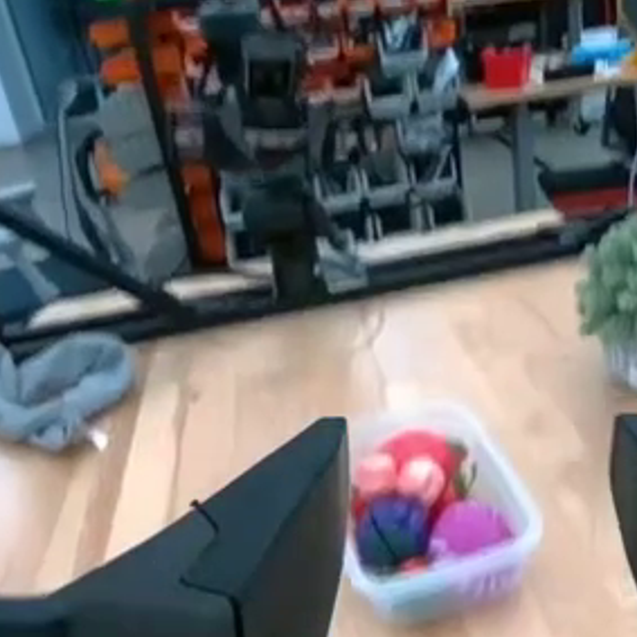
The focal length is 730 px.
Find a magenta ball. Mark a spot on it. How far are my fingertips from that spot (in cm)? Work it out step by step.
Where the fingertips would meet: pixel (479, 447), depth ≈ 10.9 cm
Magenta ball: pixel (473, 527), depth ≈ 44.4 cm
Ahead = object depth − fingertip depth = 44.4 − 10.9 = 33.5 cm
Right of the fingertips ≈ 2.9 cm
Down from the fingertips ≈ 10.6 cm
Distance = √(ahead² + right² + down²) = √(33.5² + 2.9² + 10.6²) = 35.3 cm
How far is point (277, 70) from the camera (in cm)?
66.6
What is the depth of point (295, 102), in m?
0.688
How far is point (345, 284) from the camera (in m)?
0.882
